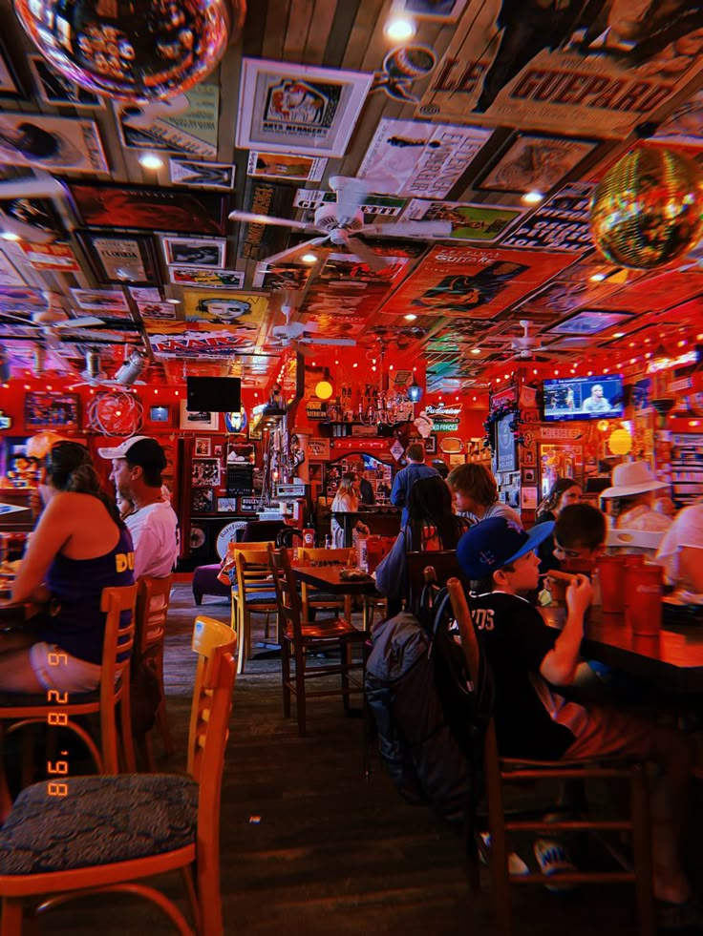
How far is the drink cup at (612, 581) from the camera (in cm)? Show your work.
Edges: (611, 555), (611, 613)
Actual span ≈ 20.7 cm
Apparent span = 613 - 555 = 58 px
Focal length ≈ 660 px
Distance = focal length * actual span / apparent span = 660 * 20.7 / 58 = 235.6 cm
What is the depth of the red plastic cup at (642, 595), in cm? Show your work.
Edges: (644, 561), (644, 637)
Actual span ≈ 23.1 cm
Apparent span = 637 - 561 = 76 px
Distance = focal length * actual span / apparent span = 660 * 23.1 / 76 = 200.6 cm
